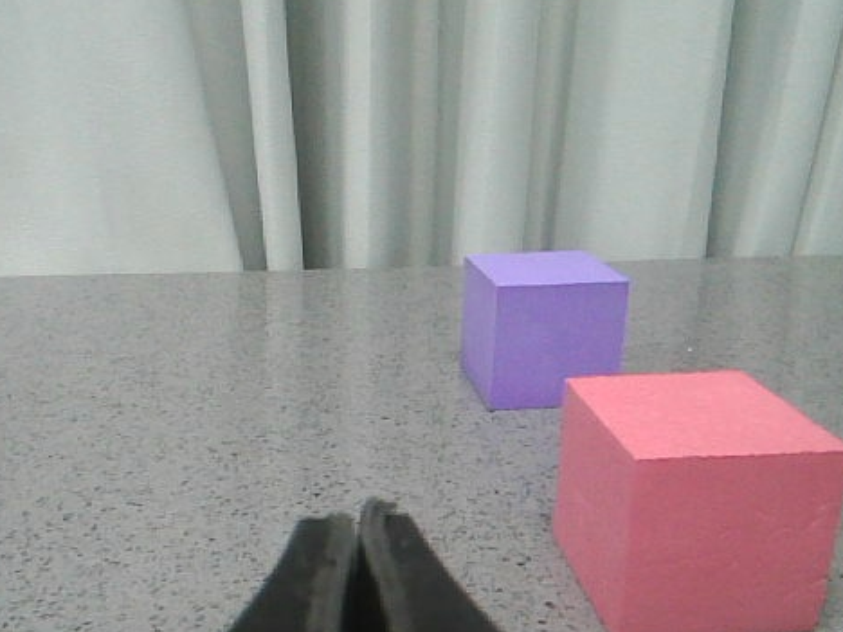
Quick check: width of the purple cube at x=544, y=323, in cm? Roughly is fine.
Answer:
~8 cm
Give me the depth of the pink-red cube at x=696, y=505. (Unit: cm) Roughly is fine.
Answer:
~24 cm
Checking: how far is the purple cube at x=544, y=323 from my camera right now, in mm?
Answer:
~393 mm
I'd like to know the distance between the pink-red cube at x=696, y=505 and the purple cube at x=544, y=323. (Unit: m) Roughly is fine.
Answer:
~0.17 m
